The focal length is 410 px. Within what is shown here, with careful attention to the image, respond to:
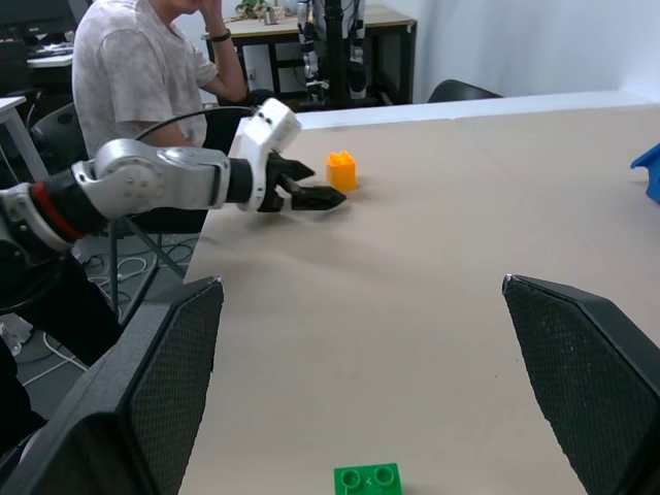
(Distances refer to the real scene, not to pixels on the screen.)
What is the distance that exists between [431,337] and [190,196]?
0.256m

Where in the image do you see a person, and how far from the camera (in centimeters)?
(143, 63), 82.5 centimeters

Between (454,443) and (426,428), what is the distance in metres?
0.017

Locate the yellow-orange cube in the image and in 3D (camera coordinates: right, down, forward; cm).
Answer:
[342,169], at (2.2, -9.8, 51.5)

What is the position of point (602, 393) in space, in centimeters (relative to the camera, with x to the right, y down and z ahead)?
(4.6, 2.4, 6.7)

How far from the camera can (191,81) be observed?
3.030 feet

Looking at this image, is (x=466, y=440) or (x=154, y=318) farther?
(x=466, y=440)

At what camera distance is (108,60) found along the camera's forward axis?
0.808 meters

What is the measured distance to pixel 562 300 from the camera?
0.078m

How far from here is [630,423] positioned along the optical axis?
61 mm

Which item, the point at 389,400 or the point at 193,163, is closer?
the point at 389,400

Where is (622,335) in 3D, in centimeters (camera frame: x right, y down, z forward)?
(4.9, 1.5, 6.7)

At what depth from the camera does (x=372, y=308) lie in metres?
0.330

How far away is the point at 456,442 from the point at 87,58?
0.944 meters

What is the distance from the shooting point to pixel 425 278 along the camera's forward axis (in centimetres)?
35.9

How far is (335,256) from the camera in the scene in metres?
0.397

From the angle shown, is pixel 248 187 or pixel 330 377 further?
pixel 248 187

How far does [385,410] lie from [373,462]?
1.32 inches

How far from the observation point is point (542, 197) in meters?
0.475
